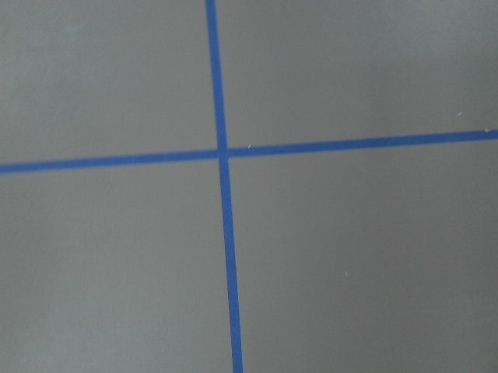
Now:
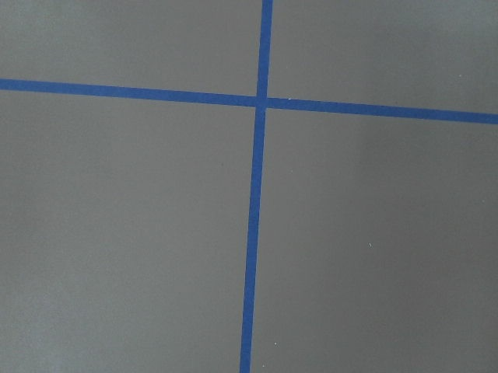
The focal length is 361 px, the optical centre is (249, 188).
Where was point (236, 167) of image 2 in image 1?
[207, 216]
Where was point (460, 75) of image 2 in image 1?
[410, 101]
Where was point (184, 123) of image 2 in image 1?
[154, 182]
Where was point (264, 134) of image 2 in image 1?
[230, 182]
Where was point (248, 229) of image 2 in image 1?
[226, 273]
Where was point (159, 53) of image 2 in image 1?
[125, 121]
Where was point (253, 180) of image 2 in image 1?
[224, 226]
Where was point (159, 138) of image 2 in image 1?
[134, 198]
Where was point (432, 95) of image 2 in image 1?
[385, 124]
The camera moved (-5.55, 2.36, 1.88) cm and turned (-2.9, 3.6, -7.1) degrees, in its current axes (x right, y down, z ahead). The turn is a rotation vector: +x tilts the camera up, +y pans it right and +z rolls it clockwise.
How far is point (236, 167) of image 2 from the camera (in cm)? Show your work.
Same point in image 1: (207, 216)
Lens distortion: small
Without the rotation = (207, 216) rotated by (2.9, -3.6, 7.1) degrees = (182, 191)
Parallax in x = 182 - 236 = -54 px
Pixels from centre = 182 - 249 = -67 px
Depth = (focal length · move right - pixels from centre · move ahead) / parallax = (361 · (-5.55) - (-67) · 1.88) / (-54) = (-2003.55 - (-125.96)) / (-54) = -1877.59 / (-54) = 34.8 cm
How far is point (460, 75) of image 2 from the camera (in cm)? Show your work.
Same point in image 1: (410, 101)
Lens distortion: small
Without the rotation = (410, 101) rotated by (2.9, -3.6, 7.1) degrees = (396, 103)
Parallax in x = 396 - 460 = -64 px
Pixels from centre = 396 - 249 = 147 px
Depth = (focal length · move right - pixels from centre · move ahead) / parallax = (361 · (-5.55) - 147 · 1.88) / (-64) = (-2003.55 - 276.36) / (-64) = -2279.91 / (-64) = 35.6 cm
